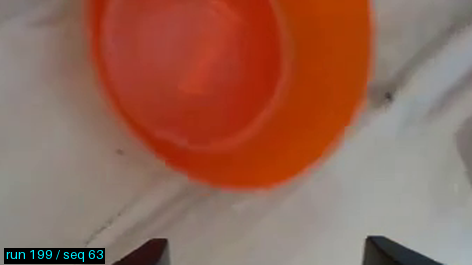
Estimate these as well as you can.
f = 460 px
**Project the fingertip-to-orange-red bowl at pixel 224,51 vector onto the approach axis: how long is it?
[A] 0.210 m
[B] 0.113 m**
B

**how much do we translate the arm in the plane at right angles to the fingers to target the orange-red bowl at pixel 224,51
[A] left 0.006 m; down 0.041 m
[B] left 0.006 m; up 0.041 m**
B

